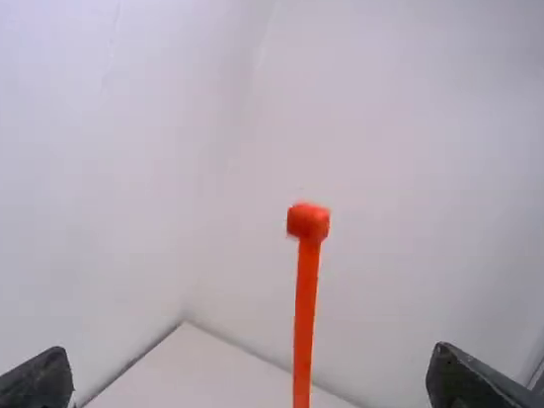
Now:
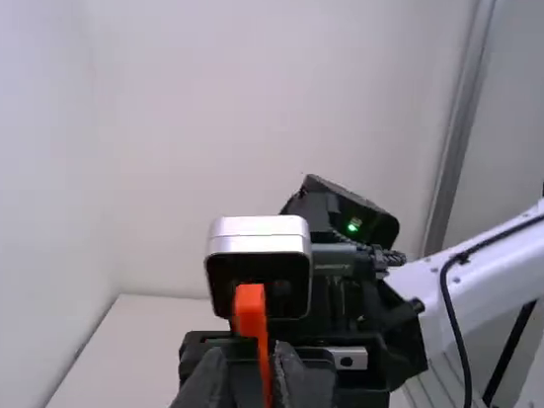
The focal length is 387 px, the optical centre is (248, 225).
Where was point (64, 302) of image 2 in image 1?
[139, 312]
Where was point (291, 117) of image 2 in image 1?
[414, 212]
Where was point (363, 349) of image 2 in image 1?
moved
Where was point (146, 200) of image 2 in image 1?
[244, 243]
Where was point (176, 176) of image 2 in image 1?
[280, 231]
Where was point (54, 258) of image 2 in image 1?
[148, 268]
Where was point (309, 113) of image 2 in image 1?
[434, 214]
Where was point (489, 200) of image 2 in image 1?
out of view
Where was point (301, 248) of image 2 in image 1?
moved
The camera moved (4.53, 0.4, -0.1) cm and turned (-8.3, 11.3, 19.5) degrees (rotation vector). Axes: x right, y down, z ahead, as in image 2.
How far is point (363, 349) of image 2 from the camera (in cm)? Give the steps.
In image 1: it moved, so can't triangulate
Depth ≈ 19.1 cm
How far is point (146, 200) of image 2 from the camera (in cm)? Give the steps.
In image 1: (244, 243)
Lens distortion: small
Corrected for the turn = (244, 243) rotated by (8.3, -11.3, -19.5) degrees = (165, 201)
Shift in x = 165 - 146 = 19 px
Pixels from centre = 165 - 248 = -83 px
Depth = (focal length · move right - pixels from centre · move ahead) / shift = (387 · 4.53 - (-83) · (-0.1)) / 19 = (1753.11 - 8.3) / 19 = 1744.81 / 19 = 91.8 cm
